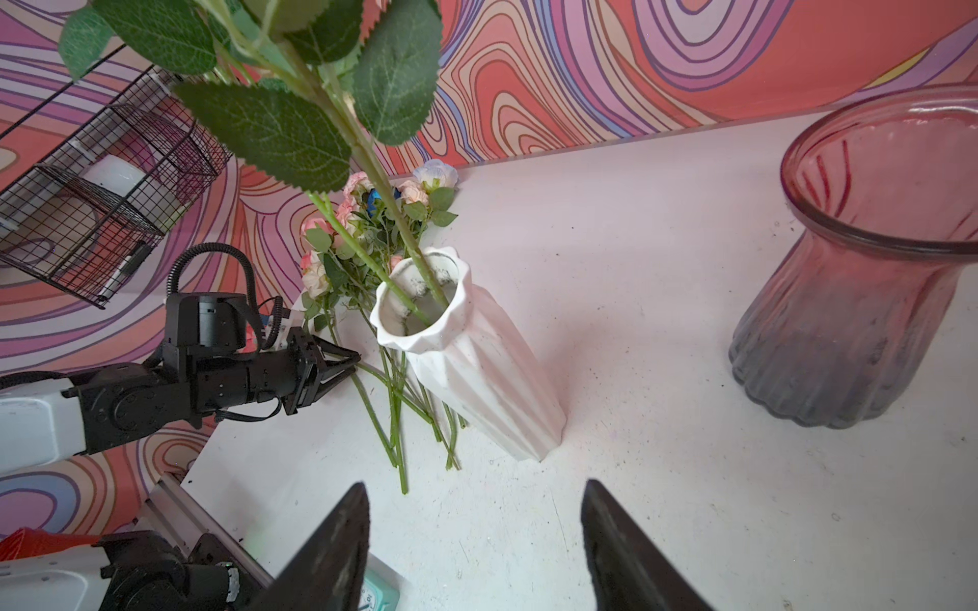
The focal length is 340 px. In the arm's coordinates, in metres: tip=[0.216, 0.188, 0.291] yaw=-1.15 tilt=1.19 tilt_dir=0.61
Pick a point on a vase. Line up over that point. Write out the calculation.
Vase: pixel (840, 323)
Going straight down, the gripper lands at: (604, 565)
Offset right in the image ≈ 0.176 m
Offset up in the image ≈ 0.095 m
Image right, in the arm's axes = (cos(yaw), sin(yaw)) = (cos(-1.15), sin(-1.15)) = (0.408, -0.913)
Image up, in the arm's axes = (-sin(yaw), cos(yaw)) = (0.913, 0.408)
Move = offset right · image right + offset up · image up = 0.176 · (0.408, -0.913) + 0.095 · (0.913, 0.408) = (0.159, -0.122) m
New position = tip + move = (0.216, 0.188) + (0.159, -0.122) = (0.375, 0.066) m
Length of the move = √(0.159² + (-0.122)²) = 0.200 m
Lined up to begin with (within 0.02 m)? 0.200 ≥ 0.02, so no
